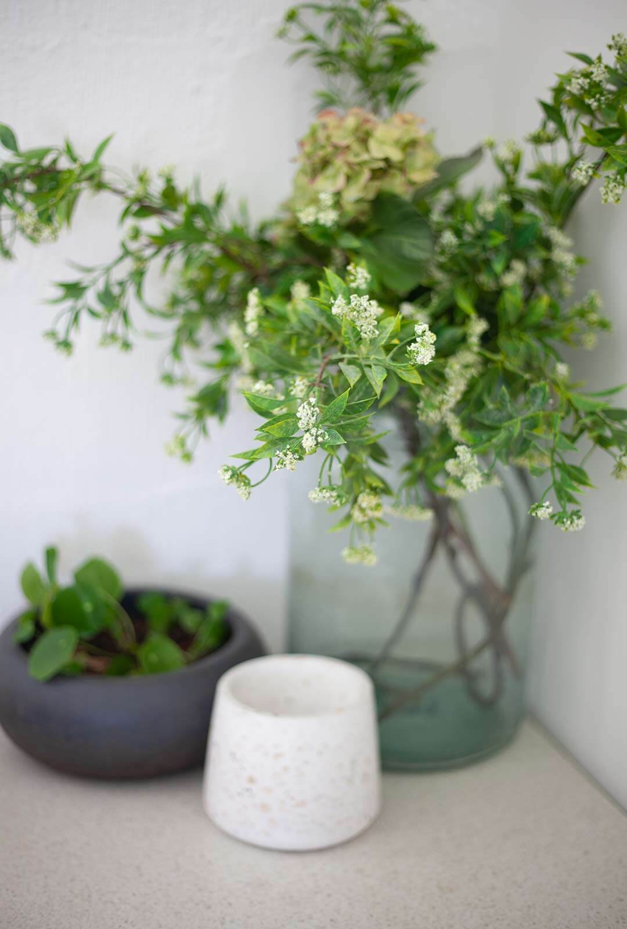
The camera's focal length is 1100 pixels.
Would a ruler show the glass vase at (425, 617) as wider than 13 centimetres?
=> Yes.
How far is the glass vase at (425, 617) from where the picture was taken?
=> Approximately 83.7 centimetres.
